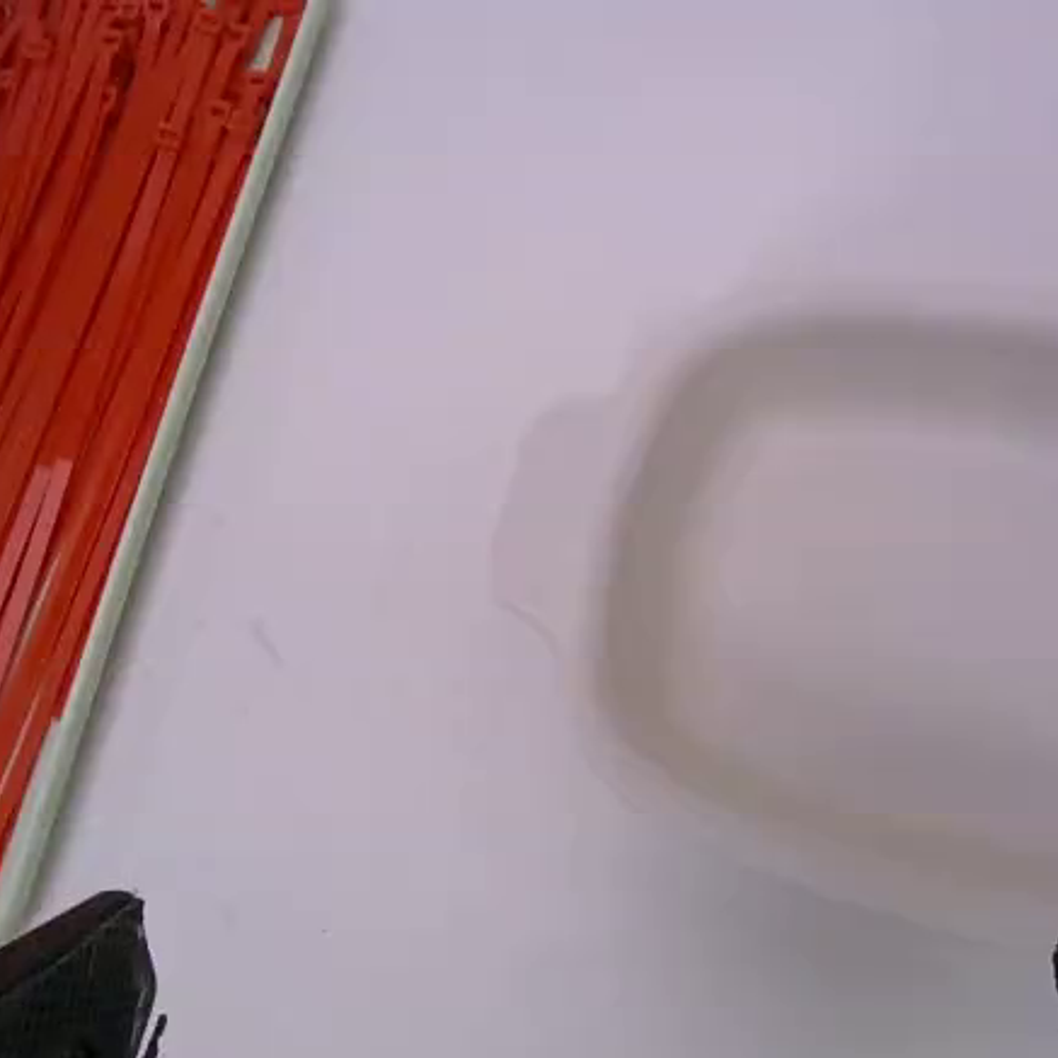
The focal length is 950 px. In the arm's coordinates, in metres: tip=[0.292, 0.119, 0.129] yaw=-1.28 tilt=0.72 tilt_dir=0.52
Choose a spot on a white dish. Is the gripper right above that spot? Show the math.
White dish: at (967, 606)
Spot straight below the gripper: (736, 869)
Error right in the image: about 0.065 m
Error up in the image: about 0.067 m
Image right, in the arm's axes = (cos(yaw), sin(yaw)) = (cos(-1.28), sin(-1.28)) = (0.287, -0.958)
Image up, in the arm's axes = (-sin(yaw), cos(yaw)) = (0.958, 0.287)
Move = error right * image right + error up * image up = 0.065 * (0.287, -0.958) + 0.067 * (0.958, 0.287) = (0.083, -0.043) m
Goal = tip + move = (0.292, 0.119) + (0.083, -0.043) = (0.375, 0.076) m
Length of the move = sqrt(0.083^2 + (-0.043)^2) = 0.093 m
Lined up (within 0.02 m)? 0.093 >= 0.02, so no
